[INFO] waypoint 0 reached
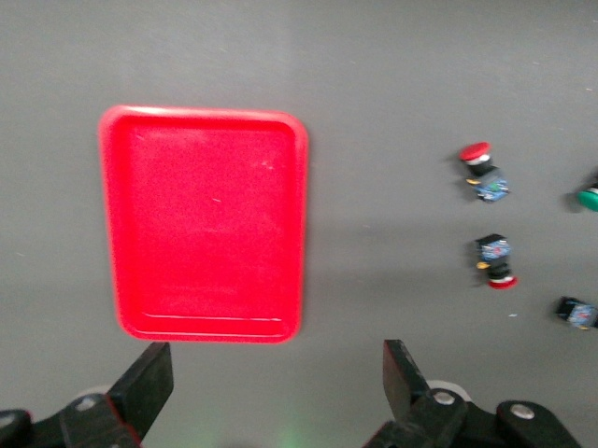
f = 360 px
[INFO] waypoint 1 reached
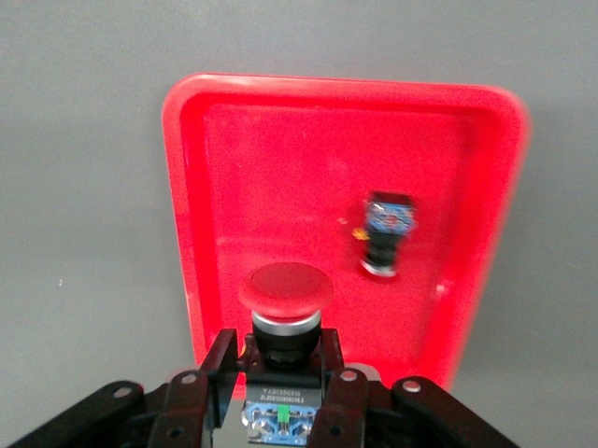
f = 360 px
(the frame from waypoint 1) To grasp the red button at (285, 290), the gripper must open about 3.8 centimetres.
